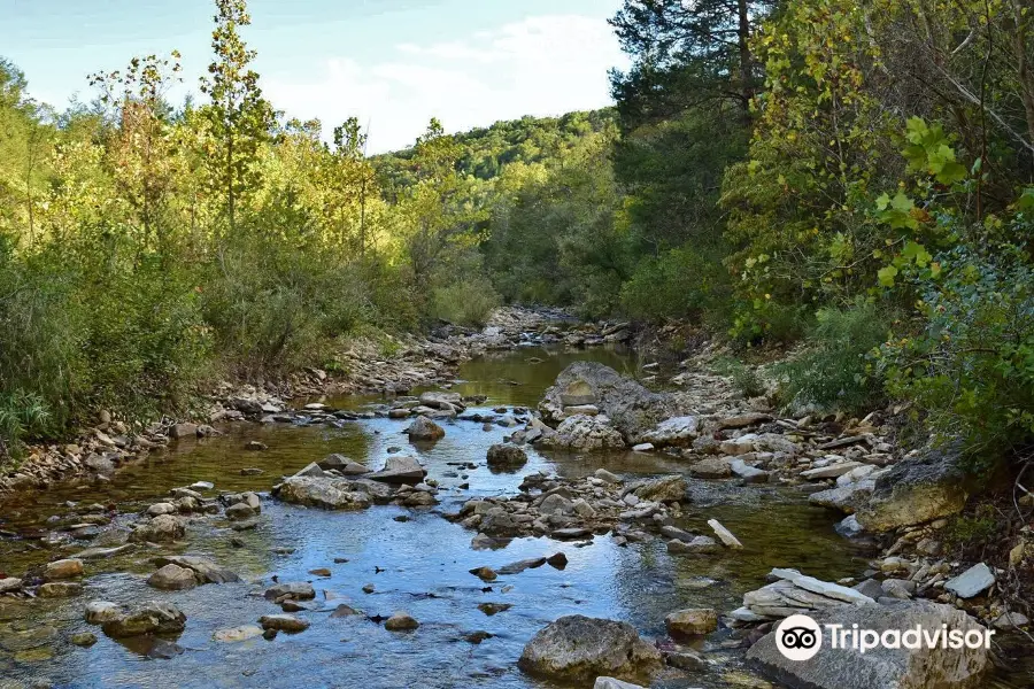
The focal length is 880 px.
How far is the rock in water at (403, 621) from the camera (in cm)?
632.0
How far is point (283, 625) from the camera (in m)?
6.211
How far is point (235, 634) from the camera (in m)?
6.074
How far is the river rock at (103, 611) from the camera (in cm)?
627.0
